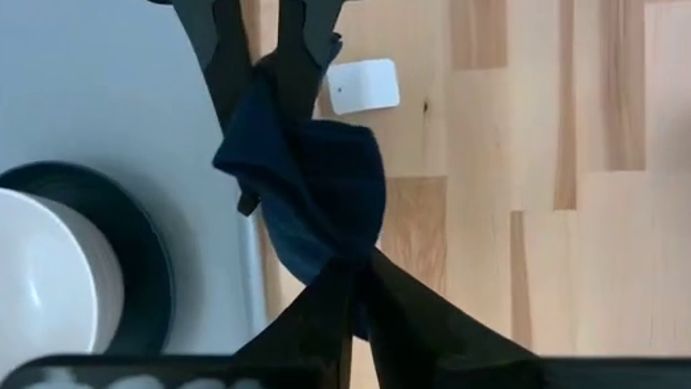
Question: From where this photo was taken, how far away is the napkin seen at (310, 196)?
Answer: about 98 mm

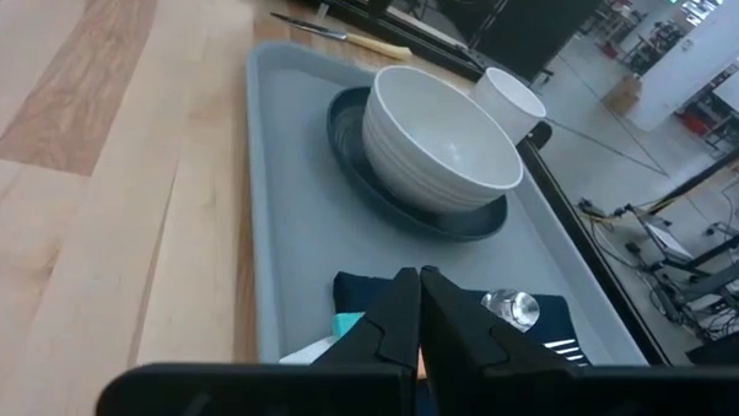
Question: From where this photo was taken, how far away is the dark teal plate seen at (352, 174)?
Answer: about 315 mm

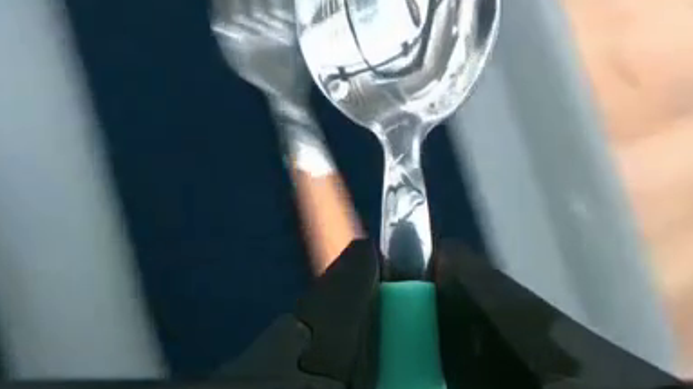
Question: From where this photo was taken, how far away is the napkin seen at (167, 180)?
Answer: about 179 mm

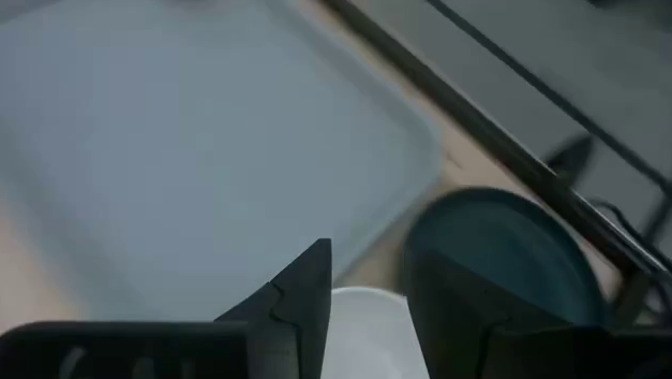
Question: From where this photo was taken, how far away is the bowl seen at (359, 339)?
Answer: about 290 mm

